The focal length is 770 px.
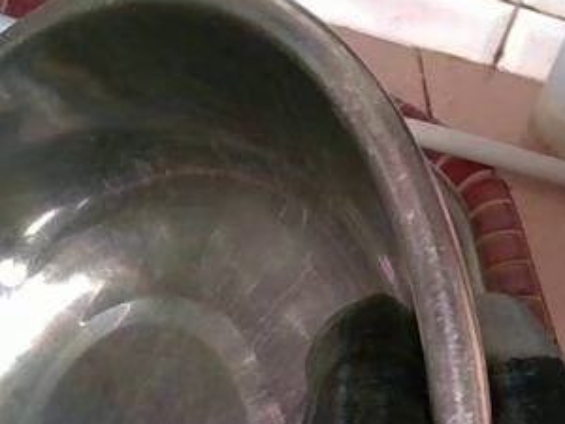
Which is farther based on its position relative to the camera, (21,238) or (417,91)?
(417,91)

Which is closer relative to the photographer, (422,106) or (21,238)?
(21,238)

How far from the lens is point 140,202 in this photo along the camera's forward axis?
0.17 m

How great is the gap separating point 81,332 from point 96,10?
71 millimetres

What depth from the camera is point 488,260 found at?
0.875ft

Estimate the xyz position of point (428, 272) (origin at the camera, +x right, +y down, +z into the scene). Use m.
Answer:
(0.014, 0.006, 0.072)

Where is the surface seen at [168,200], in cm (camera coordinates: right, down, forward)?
(-2.3, -0.2, 16.1)

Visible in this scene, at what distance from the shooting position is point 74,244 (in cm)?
17.6

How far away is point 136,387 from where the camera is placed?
6.16 inches

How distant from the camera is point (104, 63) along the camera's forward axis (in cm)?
14.9

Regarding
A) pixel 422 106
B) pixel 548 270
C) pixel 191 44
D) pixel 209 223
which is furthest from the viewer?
pixel 422 106

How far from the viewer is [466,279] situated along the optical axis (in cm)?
7.2

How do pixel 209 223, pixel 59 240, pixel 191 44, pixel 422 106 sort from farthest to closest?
1. pixel 422 106
2. pixel 59 240
3. pixel 209 223
4. pixel 191 44

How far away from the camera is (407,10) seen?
39.6 cm

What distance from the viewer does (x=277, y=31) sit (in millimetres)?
101

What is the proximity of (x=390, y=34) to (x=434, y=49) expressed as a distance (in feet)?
0.08

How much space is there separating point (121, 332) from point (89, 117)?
45mm

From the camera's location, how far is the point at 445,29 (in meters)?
0.40

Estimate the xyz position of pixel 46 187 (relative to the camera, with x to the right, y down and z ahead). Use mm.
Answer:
(-52, -5, 176)

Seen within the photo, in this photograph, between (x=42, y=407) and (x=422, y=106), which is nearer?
(x=42, y=407)

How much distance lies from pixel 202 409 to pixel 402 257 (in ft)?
0.25

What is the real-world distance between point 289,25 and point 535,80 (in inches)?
13.31
